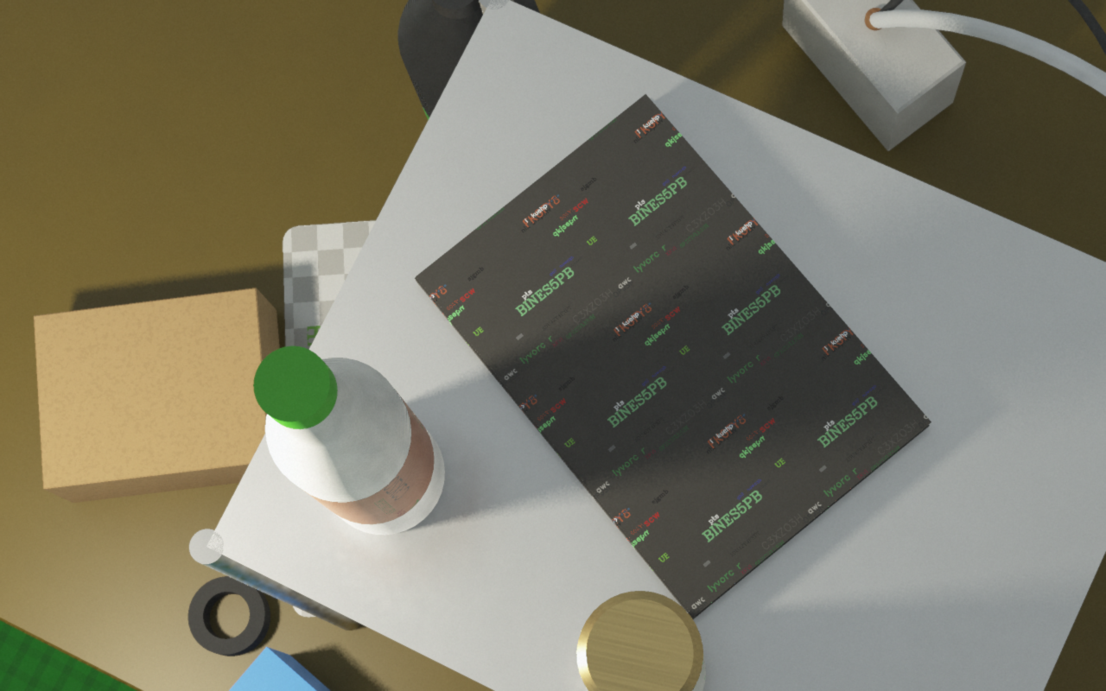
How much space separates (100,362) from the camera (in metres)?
1.425

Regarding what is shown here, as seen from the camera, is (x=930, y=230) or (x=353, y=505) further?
(x=930, y=230)

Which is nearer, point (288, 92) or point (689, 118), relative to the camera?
point (689, 118)

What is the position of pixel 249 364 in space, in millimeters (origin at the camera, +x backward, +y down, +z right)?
(-1417, 13, -203)

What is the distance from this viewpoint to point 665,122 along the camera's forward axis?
1060mm

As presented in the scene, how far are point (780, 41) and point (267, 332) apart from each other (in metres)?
0.418

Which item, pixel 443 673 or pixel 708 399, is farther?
pixel 443 673

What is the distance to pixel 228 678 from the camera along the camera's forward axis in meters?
1.442

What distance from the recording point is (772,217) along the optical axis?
105.7 centimetres

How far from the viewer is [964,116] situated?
1485 millimetres

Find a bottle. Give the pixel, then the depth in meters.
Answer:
(348, 440), 0.873 meters

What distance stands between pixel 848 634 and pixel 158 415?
57.9 centimetres

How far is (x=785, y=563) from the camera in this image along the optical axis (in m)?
1.020

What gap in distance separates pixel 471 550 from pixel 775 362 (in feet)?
0.572

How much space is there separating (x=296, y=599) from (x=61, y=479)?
25.4 centimetres

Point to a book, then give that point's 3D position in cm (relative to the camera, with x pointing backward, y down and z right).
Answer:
(671,355), at (-103.5, 0.5, 5.8)

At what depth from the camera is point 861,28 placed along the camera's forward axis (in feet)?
4.637

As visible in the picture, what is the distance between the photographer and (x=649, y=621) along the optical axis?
88.6 cm

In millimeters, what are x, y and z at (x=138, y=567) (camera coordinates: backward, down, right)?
(-1463, 154, -286)
